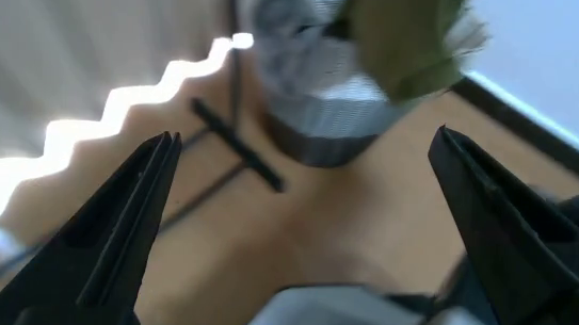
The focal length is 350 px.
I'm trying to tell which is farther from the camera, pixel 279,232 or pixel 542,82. Pixel 542,82, by depth.
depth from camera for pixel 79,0 Looks like 70.4 centimeters.
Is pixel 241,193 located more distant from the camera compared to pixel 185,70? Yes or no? no
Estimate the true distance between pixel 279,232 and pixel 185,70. Just about 59.4 centimeters.
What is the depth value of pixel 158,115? 101.9 centimeters.
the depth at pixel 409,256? Its depth is about 92.6 centimeters.
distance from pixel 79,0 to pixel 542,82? Looks like 126.8 centimeters.
